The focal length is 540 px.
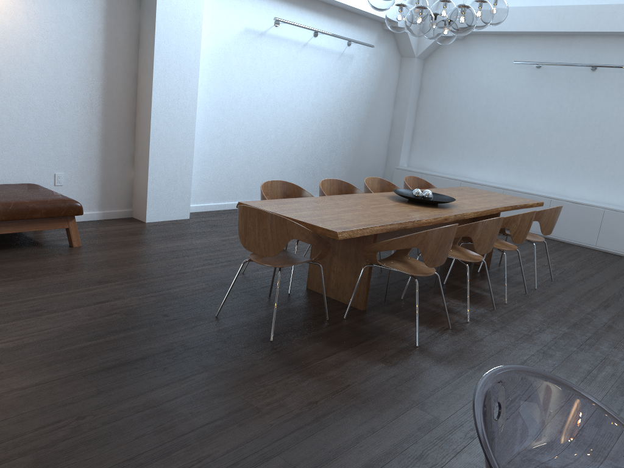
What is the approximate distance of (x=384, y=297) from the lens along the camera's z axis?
14.6 ft

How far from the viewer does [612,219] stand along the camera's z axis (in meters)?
7.55

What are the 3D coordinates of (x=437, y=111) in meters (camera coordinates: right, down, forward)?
(2.23, -2.18, 9.63)

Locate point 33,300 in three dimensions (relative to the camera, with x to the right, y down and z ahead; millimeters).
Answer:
(-1906, 453, 3702)

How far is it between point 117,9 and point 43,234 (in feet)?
8.05

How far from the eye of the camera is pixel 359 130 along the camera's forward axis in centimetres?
925

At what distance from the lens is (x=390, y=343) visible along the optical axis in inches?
145

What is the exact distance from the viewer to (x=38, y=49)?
16.9 feet

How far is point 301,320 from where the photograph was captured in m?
3.90

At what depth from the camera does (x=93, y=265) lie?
4.52m

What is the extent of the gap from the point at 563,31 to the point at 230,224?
5602 millimetres

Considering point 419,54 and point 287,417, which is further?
point 419,54

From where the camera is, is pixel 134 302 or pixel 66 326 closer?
pixel 66 326

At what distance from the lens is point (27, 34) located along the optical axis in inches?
199

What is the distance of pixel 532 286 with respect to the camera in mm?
5502

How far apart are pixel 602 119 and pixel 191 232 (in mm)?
6150

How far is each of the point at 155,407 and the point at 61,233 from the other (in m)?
3.31

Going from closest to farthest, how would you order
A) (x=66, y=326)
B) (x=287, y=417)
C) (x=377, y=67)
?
(x=287, y=417) < (x=66, y=326) < (x=377, y=67)

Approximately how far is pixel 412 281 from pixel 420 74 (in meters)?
5.70

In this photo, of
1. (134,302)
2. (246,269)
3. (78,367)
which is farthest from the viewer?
(246,269)

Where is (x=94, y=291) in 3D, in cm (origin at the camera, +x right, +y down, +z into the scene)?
(-160, 42, 398)

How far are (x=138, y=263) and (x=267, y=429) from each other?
2614mm

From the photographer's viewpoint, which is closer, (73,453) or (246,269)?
(73,453)
